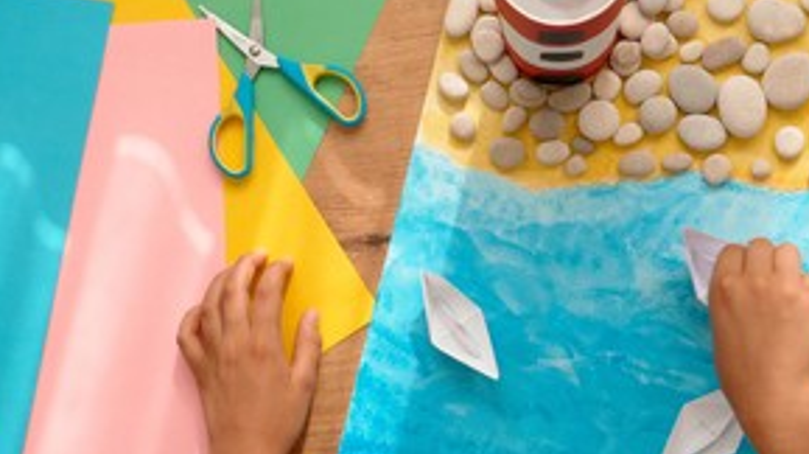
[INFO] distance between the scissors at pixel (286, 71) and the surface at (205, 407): 0.8 ft
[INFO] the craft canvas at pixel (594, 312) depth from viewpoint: 4.1 ft
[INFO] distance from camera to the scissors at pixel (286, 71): 4.2 ft
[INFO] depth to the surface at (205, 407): 4.1 ft
